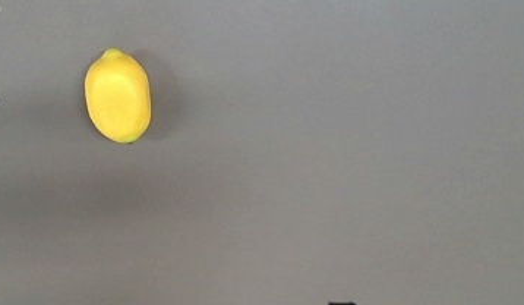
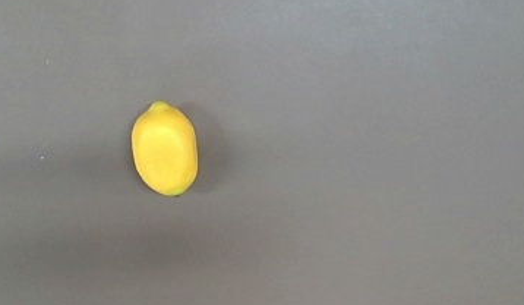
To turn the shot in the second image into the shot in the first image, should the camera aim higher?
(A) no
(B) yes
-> (A)
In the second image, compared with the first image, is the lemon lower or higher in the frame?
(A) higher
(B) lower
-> (B)
